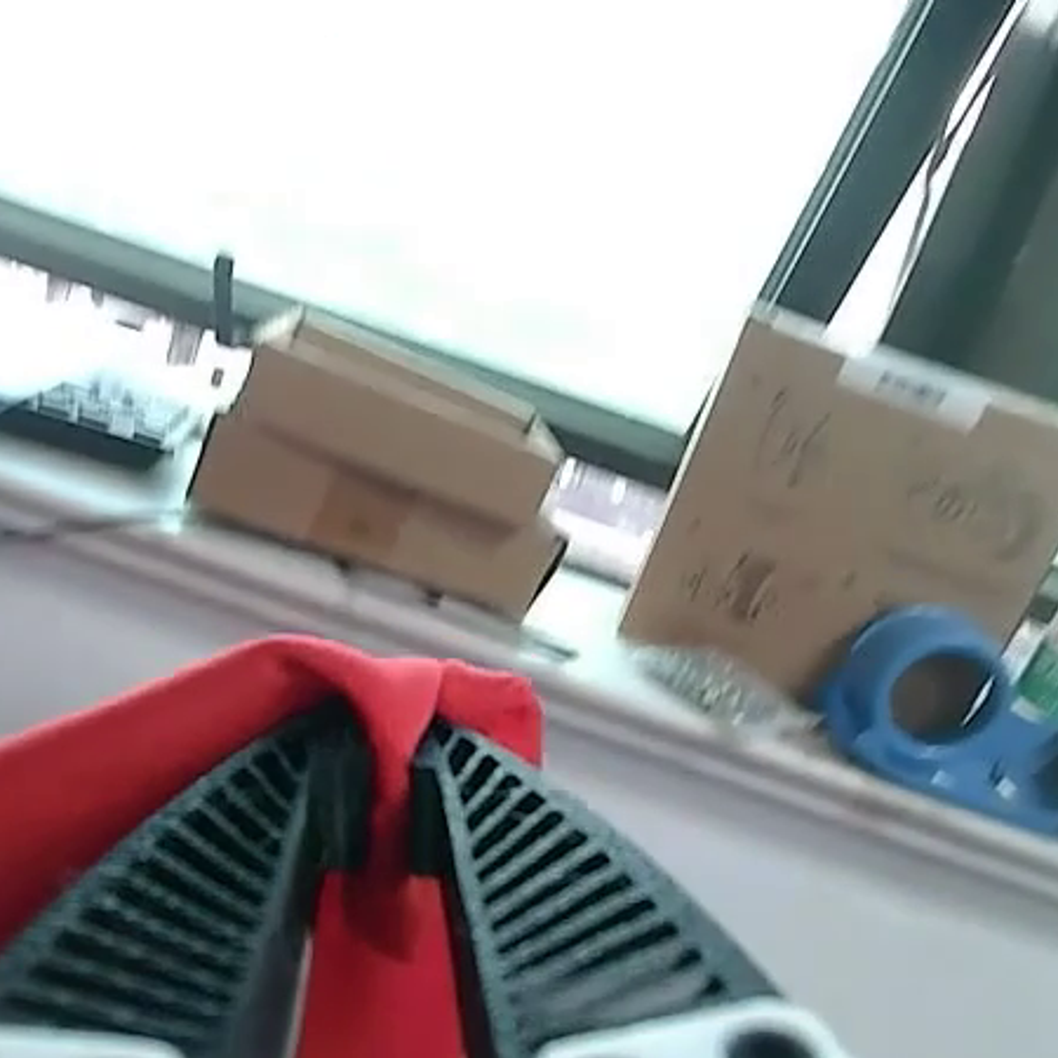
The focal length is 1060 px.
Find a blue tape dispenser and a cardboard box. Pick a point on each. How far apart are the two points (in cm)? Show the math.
Blue tape dispenser: at (1009, 765), depth ≈ 54.1 cm
Cardboard box: at (847, 487), depth ≈ 54.2 cm
Gap across the image ≈ 16.3 cm
Depth gap = 54.2 − 54.1 = 0.1 cm
Straight-line distance = √(gap across the image² + depth gap²) = √(16.3² + 0.1²) = 16.3 cm
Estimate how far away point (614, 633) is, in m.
0.582
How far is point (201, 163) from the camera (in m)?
0.860
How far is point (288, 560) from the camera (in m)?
0.519
